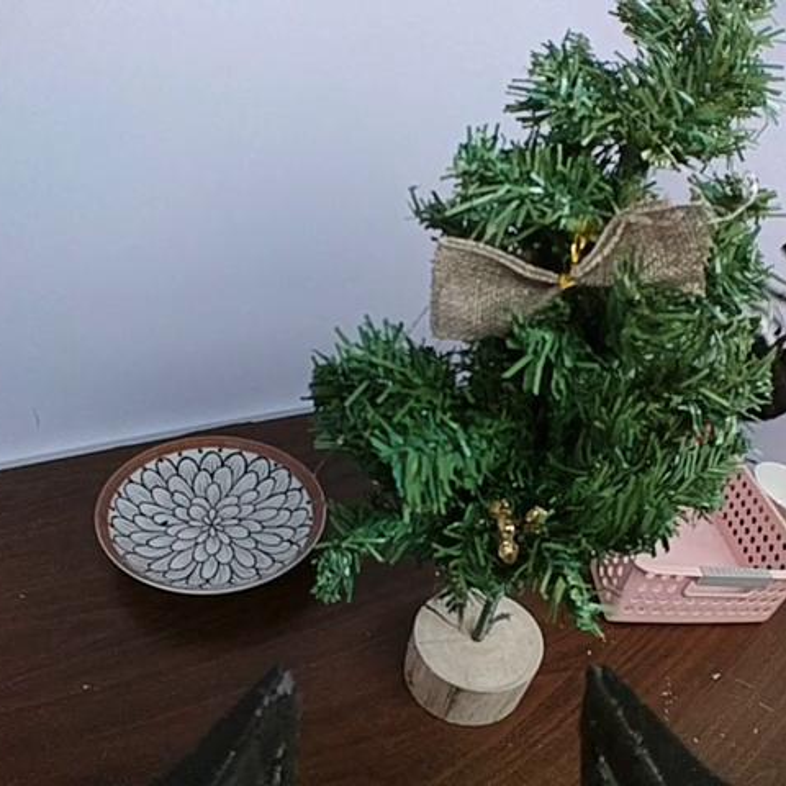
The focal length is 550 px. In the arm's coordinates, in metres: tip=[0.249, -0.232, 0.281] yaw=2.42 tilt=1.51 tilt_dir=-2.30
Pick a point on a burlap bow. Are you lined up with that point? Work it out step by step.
Burlap bow: pixel (569, 271)
Where the gripper would land, going straight down: below the picture
Gap right in the picture ~ 0.042 m
Gap up in the picture ~ 0.149 m
Picture right, in the arm's axes = (cos(yaw), sin(yaw)) = (cos(2.42), sin(2.42)) = (-0.751, 0.661)
Picture up, in the arm's axes = (-sin(yaw), cos(yaw)) = (-0.661, -0.751)
Move = gap right * picture right + gap up * picture up = 0.042 * (-0.751, 0.661) + 0.149 * (-0.661, -0.751) = (-0.130, -0.084) m
Goal = tip + move = (0.249, -0.232) + (-0.130, -0.084) = (0.119, -0.316) m
Distance to move = sqrt((-0.130)**2 + (-0.084)**2) = 0.155 m
Lined up (within 0.02 m)? 0.155 >= 0.02, so no
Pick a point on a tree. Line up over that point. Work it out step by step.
Tree: pixel (585, 344)
Where the gripper would land, going straight down: below the picture
Gap right in the picture ~ 0.047 m
Gap up in the picture ~ 0.122 m
Picture right, in the arm's axes = (cos(yaw), sin(yaw)) = (cos(2.42), sin(2.42)) = (-0.751, 0.661)
Picture up, in the arm's axes = (-sin(yaw), cos(yaw)) = (-0.661, -0.751)
Move = gap right * picture right + gap up * picture up = 0.047 * (-0.751, 0.661) + 0.122 * (-0.661, -0.751) = (-0.116, -0.061) m
Goal = tip + move = (0.249, -0.232) + (-0.116, -0.061) = (0.133, -0.293) m
Distance to move = sqrt((-0.116)**2 + (-0.061)**2) = 0.131 m
Already lined up (within 0.02 m)? 0.131 >= 0.02, so no
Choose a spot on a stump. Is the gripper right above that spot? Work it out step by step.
Stump: pixel (472, 659)
Where the gripper would land, going straight down: below the picture
Gap right in the picture ~ 0.060 m
Gap up in the picture ~ 0.170 m
Picture right, in the arm's axes = (cos(yaw), sin(yaw)) = (cos(2.42), sin(2.42)) = (-0.751, 0.661)
Picture up, in the arm's axes = (-sin(yaw), cos(yaw)) = (-0.661, -0.751)
Move = gap right * picture right + gap up * picture up = 0.060 * (-0.751, 0.661) + 0.170 * (-0.661, -0.751) = (-0.157, -0.088) m
Goal = tip + move = (0.249, -0.232) + (-0.157, -0.088) = (0.092, -0.320) m
Distance to move = sqrt((-0.157)**2 + (-0.088)**2) = 0.180 m
Lined up (within 0.02 m)? 0.180 >= 0.02, so no
